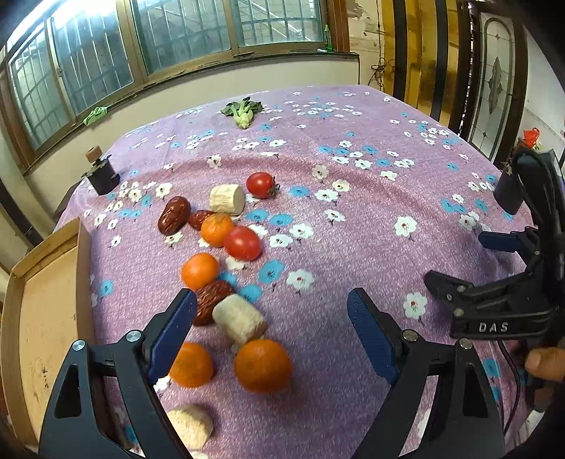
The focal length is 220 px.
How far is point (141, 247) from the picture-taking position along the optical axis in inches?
8.68

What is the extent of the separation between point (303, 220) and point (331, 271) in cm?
6.4

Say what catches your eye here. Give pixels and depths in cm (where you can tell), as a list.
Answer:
- purple flowered cloth (352, 219): 21.0 cm
- leafy green vegetable (241, 111): 42.0 cm
- wooden tray (38, 317)

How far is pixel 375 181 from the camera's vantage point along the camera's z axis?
0.22 meters

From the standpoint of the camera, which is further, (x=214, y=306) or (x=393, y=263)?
(x=393, y=263)

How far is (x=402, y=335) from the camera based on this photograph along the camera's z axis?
0.07 m

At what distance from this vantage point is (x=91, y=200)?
0.32 m

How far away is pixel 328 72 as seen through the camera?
108.5cm

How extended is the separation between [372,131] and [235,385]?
422 mm

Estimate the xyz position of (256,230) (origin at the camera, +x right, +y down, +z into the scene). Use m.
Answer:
(-0.015, -0.001, 0.211)

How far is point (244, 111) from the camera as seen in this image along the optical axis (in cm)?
41.7

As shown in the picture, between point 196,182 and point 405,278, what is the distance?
0.27 metres

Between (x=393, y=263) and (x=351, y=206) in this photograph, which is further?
(x=351, y=206)

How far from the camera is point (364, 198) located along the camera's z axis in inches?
8.90

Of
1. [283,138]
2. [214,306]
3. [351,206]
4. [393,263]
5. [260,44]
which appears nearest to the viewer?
[214,306]

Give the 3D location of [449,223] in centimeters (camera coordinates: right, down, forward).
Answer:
(18.4, -0.8, 17.1)

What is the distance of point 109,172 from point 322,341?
0.43m

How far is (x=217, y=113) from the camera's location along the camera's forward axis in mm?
511
